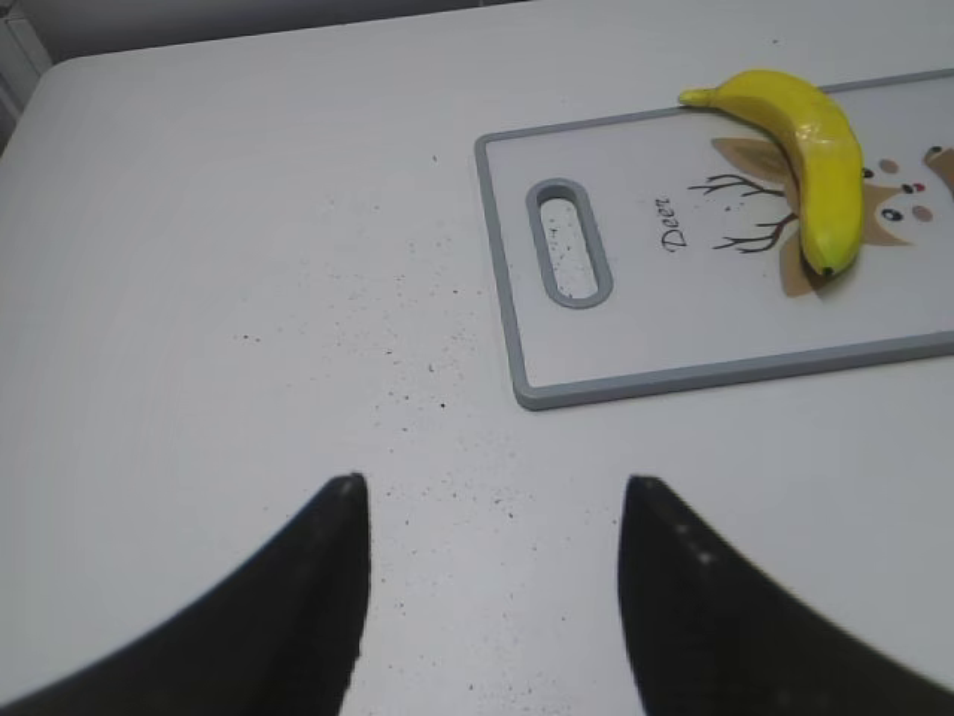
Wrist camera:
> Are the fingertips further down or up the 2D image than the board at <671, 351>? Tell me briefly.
The fingertips are further down in the 2D image.
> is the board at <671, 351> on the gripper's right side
Yep.
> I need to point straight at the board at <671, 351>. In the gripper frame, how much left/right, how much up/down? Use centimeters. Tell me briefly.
Move the gripper 9.7 cm right and 7.0 cm down.
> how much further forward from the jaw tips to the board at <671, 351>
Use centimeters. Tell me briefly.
Estimated 25.9 cm.
